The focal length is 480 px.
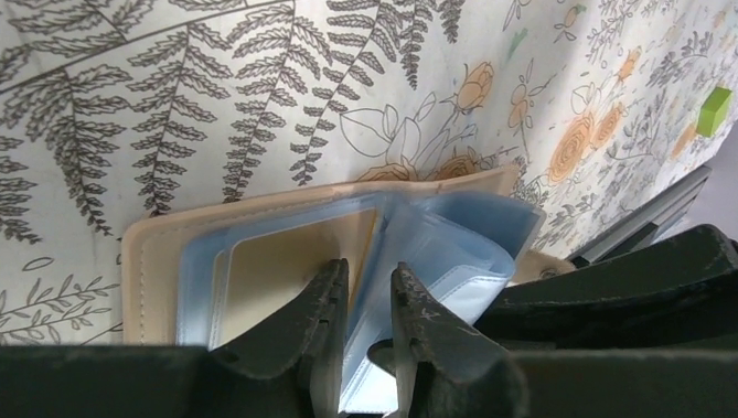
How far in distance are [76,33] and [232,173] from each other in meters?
0.04

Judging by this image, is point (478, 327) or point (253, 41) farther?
point (478, 327)

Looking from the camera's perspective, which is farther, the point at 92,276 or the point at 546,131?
the point at 546,131

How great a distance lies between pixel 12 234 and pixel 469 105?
0.449 ft

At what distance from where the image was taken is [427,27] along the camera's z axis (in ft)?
0.44

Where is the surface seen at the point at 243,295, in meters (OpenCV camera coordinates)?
(-0.036, 0.025, 0.137)

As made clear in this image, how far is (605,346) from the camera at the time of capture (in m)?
0.16

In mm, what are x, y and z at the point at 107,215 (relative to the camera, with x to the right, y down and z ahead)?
(-54, 1, 99)

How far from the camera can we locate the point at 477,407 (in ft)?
0.15

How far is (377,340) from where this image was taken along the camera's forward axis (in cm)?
16.7

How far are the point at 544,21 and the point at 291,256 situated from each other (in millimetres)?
126

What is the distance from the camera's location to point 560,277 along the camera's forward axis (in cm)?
16.6

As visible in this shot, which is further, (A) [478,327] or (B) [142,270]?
(A) [478,327]

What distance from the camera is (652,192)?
45.9 cm

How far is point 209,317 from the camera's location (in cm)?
13.2

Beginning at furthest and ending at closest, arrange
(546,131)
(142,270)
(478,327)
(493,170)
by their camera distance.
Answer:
(546,131) > (493,170) > (478,327) > (142,270)

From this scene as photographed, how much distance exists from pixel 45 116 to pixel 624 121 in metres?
0.31

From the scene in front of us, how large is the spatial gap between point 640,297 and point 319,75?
12.2 centimetres

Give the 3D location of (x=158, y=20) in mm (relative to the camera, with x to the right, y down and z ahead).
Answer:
(-38, -34, 87)

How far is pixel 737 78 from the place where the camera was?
0.46 meters

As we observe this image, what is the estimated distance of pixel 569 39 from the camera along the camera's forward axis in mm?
195

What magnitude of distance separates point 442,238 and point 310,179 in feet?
0.14

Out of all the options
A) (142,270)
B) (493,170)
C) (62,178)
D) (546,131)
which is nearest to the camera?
(62,178)
